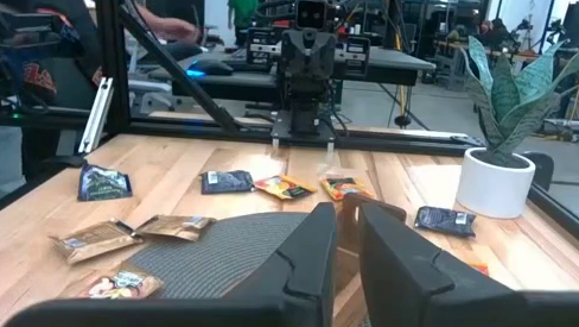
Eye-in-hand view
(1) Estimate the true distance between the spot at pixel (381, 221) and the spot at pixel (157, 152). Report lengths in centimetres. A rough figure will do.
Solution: Around 65 centimetres.
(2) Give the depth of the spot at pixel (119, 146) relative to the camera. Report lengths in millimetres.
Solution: Around 707 millimetres.
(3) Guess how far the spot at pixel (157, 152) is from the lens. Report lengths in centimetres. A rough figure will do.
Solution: Around 68 centimetres.
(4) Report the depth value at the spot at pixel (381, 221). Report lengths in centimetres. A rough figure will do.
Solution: Around 9 centimetres.
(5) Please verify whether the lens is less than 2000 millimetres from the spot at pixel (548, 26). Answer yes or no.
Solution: No.
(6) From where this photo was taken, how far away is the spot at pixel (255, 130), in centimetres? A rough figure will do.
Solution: Around 78 centimetres.
